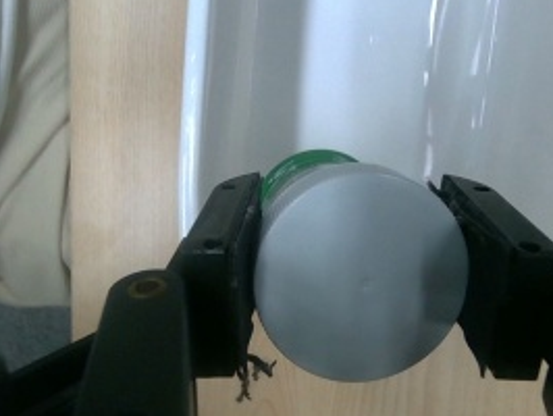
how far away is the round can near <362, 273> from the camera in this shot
83 millimeters.
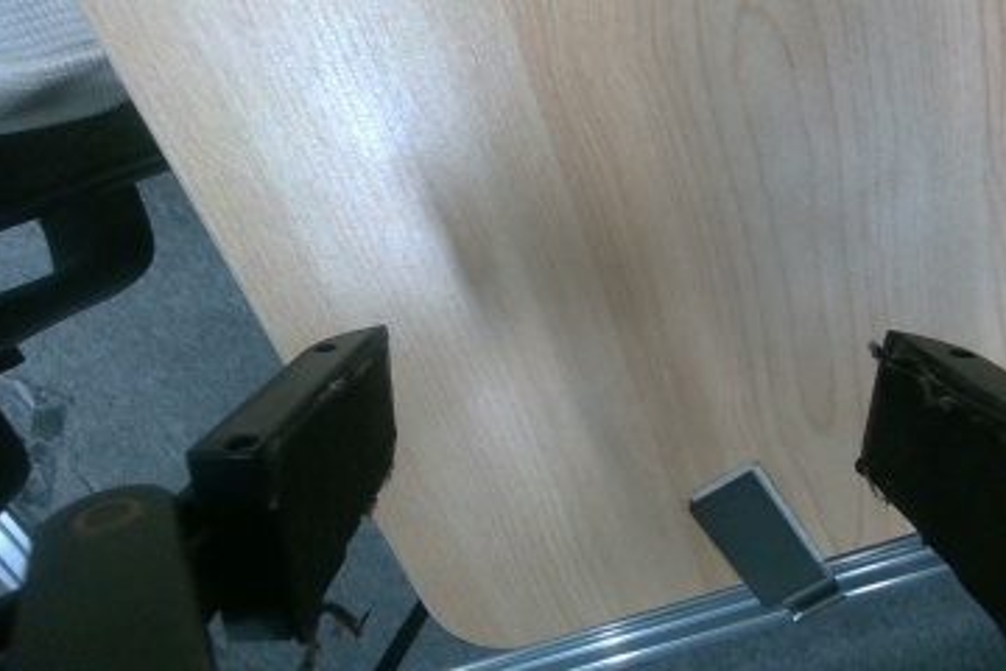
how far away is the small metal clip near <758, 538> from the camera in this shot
170 millimeters.
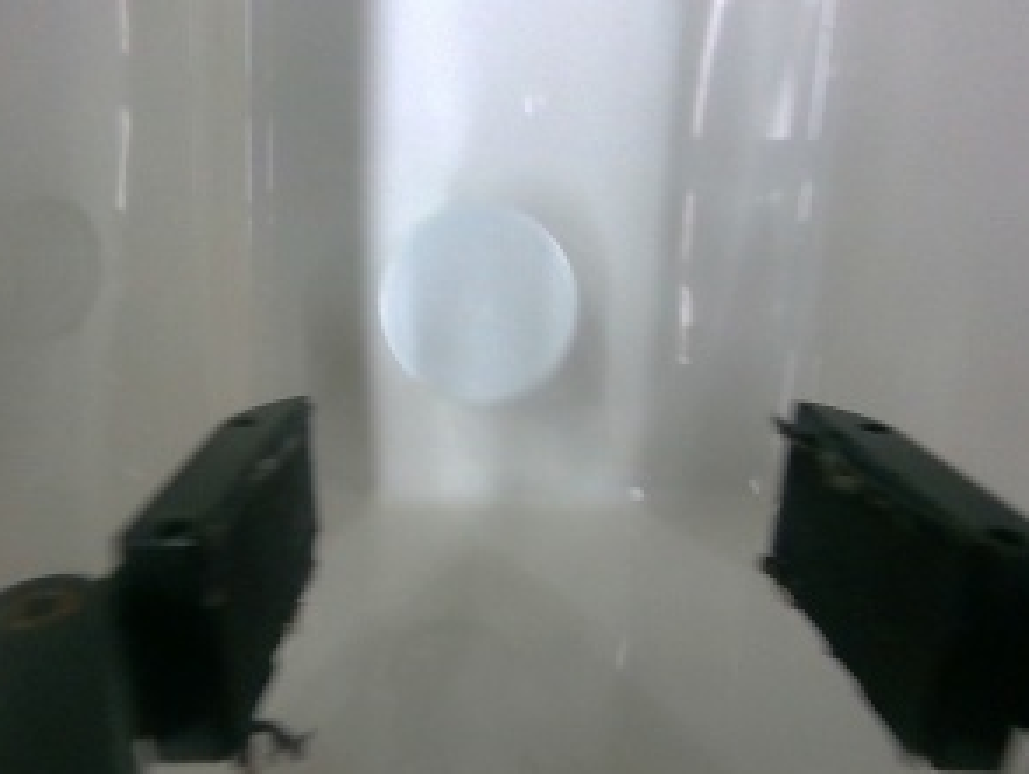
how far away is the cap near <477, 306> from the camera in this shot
211 millimeters.
